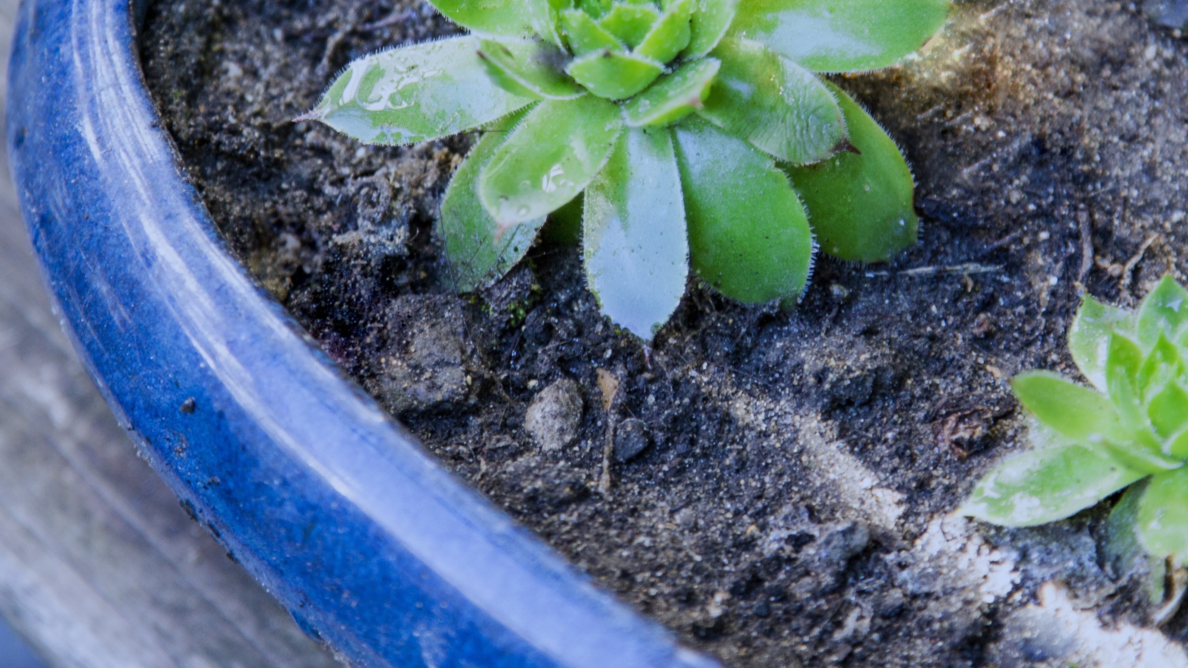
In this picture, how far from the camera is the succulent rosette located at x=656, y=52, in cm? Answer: 31.7
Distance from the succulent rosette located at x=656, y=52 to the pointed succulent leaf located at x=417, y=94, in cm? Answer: 3.1
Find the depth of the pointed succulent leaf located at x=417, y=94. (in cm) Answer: 32.3
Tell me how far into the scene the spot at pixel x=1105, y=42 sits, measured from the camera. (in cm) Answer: 35.6
